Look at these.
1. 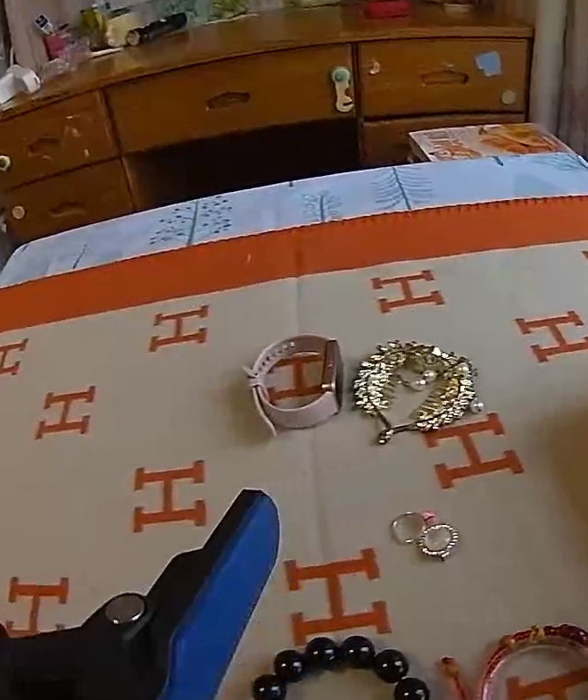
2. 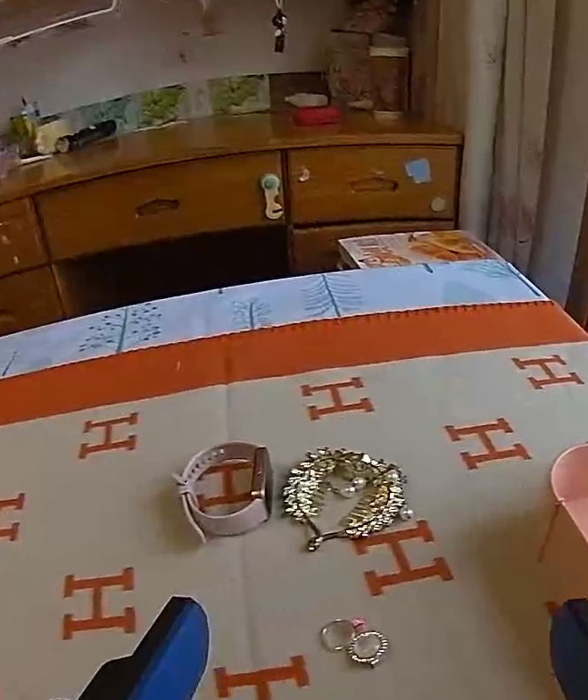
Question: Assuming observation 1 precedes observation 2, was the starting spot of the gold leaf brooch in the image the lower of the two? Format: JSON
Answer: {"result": "no"}

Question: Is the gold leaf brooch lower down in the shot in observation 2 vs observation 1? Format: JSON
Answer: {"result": "yes"}

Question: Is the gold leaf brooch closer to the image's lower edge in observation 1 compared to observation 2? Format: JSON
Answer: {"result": "no"}

